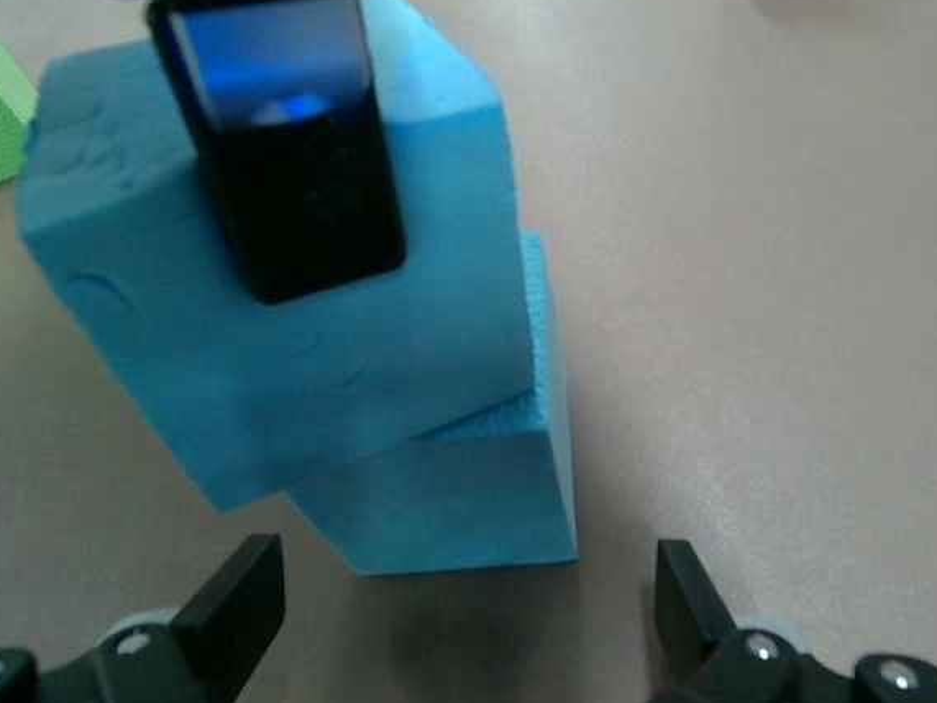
How far is the block near (263, 396) displaced sideways from the gripper fingers (cm)? Round it. Answer: My estimate is 3 cm to the left.
What depth would a depth sensor at the camera report for the block near (263, 396) (cm)? Round it. Answer: It's roughly 11 cm from the lens.
Give the up/down error between the gripper's forward axis and the block near (263, 396), measured in the wrist camera view. Report lengths in cm. Round it. Answer: A correction of 5 cm up.
